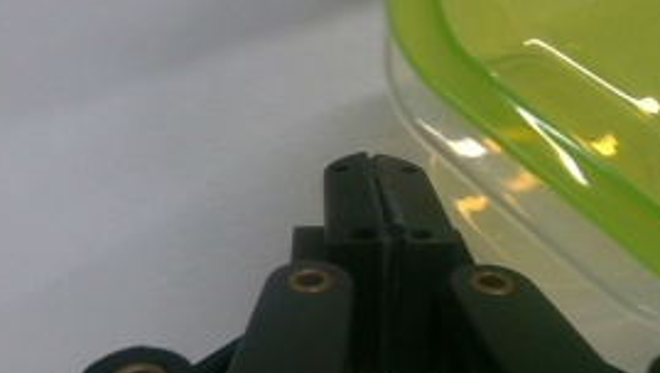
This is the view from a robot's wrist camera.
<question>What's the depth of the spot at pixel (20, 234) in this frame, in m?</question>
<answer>approx. 0.118 metres</answer>
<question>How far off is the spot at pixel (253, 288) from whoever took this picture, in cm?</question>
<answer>approx. 11.6 centimetres</answer>
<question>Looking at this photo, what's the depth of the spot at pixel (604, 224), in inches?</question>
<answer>approx. 4.5 inches</answer>
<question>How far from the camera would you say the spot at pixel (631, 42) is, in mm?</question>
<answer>approx. 151 millimetres</answer>
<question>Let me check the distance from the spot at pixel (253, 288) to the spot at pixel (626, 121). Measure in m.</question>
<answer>approx. 0.101 metres</answer>
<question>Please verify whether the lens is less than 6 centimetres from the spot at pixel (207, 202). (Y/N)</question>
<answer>N</answer>
